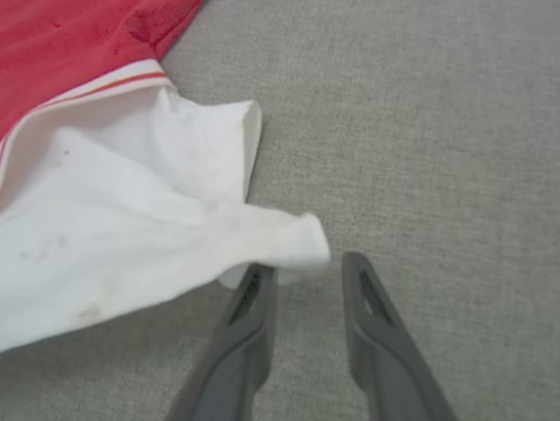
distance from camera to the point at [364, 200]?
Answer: about 161 millimetres
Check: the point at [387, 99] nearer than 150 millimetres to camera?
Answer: nope
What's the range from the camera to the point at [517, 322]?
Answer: about 134 millimetres
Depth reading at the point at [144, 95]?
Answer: about 185 millimetres
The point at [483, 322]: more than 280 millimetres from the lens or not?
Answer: nope
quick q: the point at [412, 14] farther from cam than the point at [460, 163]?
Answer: yep
